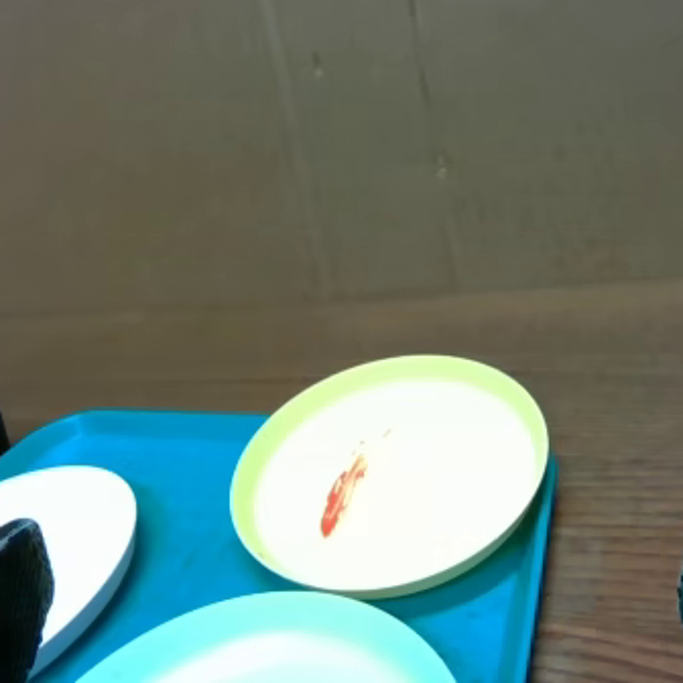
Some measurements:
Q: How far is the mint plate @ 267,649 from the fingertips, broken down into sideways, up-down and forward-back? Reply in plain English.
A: The end effector reaches the mint plate @ 267,649 with its fingertips after moving 1.7 in to the left, 7.7 in down and 5.5 in forward.
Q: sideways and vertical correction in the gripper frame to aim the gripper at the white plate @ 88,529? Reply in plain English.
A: The in-plane displacement from the gripper axis to the white plate @ 88,529 amounts to 6.8 in to the left and 8.8 in down.
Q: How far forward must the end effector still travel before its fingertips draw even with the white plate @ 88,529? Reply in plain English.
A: The forward distance from the fingertips along the approach axis to the white plate @ 88,529 is 9.7 in.
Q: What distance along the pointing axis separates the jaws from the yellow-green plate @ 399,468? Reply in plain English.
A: The along-axis distance from the fingertips to the yellow-green plate @ 399,468 works out to 9.9 in.
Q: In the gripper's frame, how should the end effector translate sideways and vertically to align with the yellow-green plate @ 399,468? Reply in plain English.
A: To center the yellow-green plate @ 399,468 on the tool axis, the gripper moves 0.8 in to the right and 7.0 in down.
